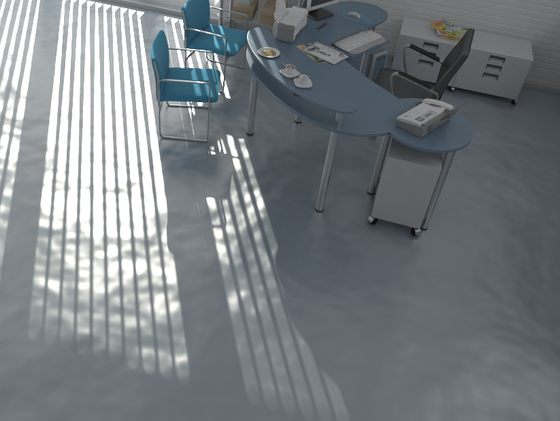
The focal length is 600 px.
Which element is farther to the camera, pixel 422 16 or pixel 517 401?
pixel 422 16

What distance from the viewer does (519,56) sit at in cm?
566

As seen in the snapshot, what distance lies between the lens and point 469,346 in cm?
368

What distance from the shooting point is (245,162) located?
4.79 metres

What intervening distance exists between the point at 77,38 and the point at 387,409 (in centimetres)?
472

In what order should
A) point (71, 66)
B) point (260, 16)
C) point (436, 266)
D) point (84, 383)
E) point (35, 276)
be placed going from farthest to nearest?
point (260, 16), point (71, 66), point (436, 266), point (35, 276), point (84, 383)

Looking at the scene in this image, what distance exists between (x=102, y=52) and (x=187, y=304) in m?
3.29

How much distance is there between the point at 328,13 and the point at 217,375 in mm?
3298

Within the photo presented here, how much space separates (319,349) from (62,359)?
1.45 metres

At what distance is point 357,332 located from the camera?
3652mm

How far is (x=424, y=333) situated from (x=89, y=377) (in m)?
1.97

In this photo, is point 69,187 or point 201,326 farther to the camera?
point 69,187

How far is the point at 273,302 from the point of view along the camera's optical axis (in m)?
3.75

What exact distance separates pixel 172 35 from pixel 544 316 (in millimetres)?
4442

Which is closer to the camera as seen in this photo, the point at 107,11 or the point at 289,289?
the point at 289,289

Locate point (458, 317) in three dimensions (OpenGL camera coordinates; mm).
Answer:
(1120, -667, -3840)

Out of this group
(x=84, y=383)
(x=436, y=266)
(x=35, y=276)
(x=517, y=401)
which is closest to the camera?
(x=84, y=383)

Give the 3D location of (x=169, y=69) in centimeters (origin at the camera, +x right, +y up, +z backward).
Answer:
(-92, 118, -499)

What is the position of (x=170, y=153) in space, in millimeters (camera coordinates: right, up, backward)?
(-871, 452, -4763)

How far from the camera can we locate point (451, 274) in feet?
13.5

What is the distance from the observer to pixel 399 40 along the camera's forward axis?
229 inches

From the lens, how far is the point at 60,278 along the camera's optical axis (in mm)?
3689

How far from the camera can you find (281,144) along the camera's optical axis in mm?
5021
